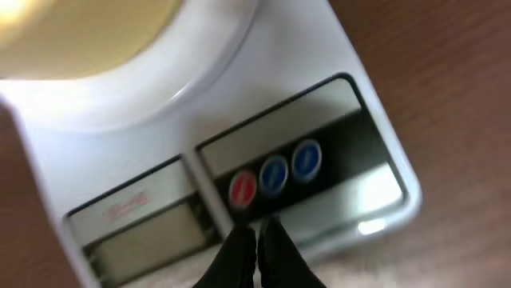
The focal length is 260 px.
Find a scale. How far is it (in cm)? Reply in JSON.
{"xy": [277, 145], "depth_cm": 10.1}
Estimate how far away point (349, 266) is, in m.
0.11
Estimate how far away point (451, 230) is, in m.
0.11
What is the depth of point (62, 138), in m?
0.12
